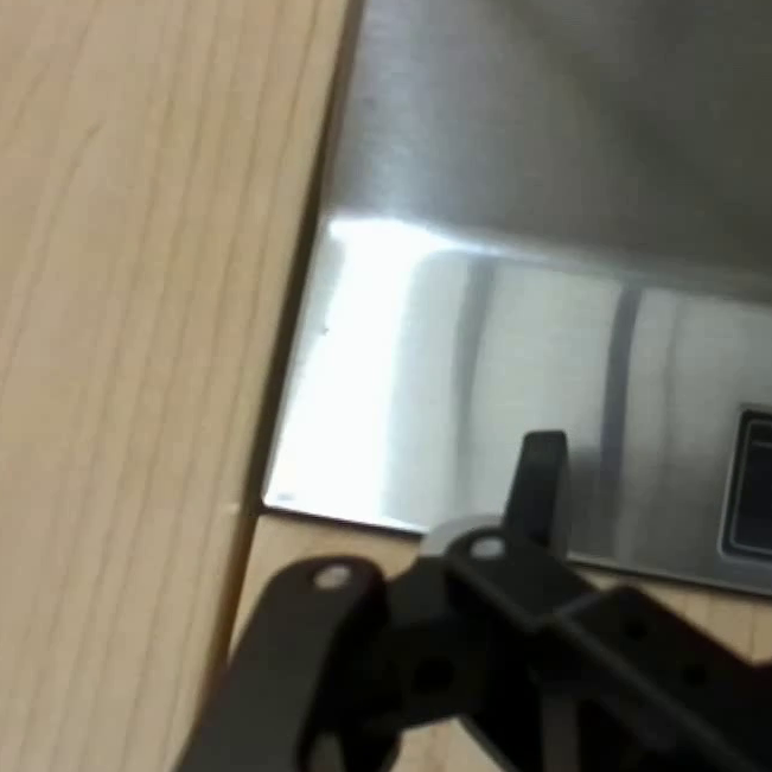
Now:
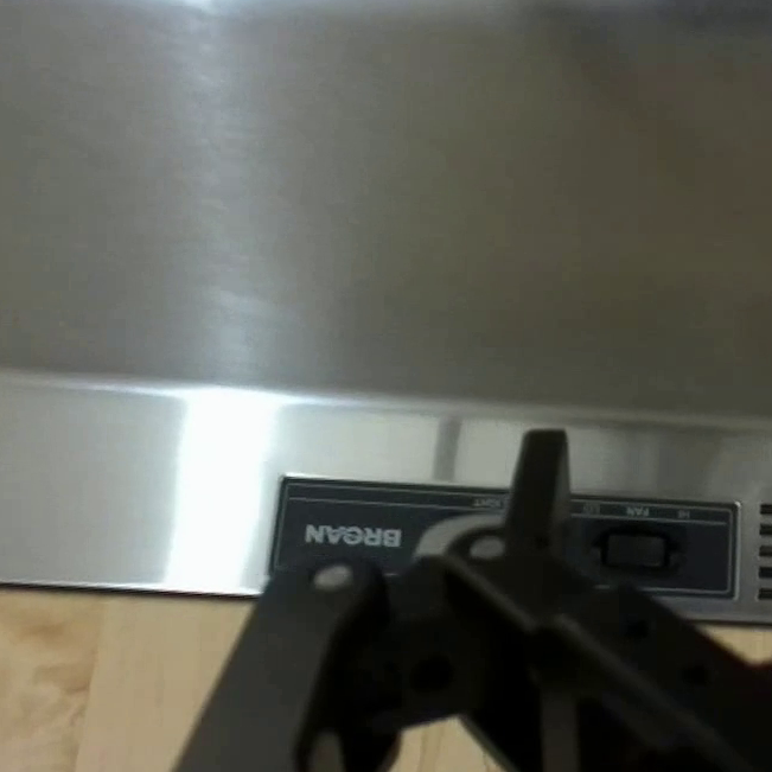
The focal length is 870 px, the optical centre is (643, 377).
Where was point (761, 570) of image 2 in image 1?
out of view
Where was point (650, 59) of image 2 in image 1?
out of view
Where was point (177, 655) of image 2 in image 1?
hidden
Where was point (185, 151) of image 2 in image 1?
out of view
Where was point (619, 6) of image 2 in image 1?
out of view
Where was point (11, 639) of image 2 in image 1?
hidden
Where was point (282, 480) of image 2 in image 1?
[739, 409]
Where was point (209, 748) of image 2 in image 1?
on the gripper
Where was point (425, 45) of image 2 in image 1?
out of view
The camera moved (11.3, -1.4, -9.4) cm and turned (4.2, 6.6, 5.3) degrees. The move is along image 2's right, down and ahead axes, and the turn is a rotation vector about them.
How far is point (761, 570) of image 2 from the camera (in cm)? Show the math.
Same point in image 1: out of view, so can't triangulate
Depth ≈ 27.6 cm
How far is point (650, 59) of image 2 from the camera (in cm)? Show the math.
Same point in image 1: out of view, so can't triangulate
Depth ≈ 17.2 cm
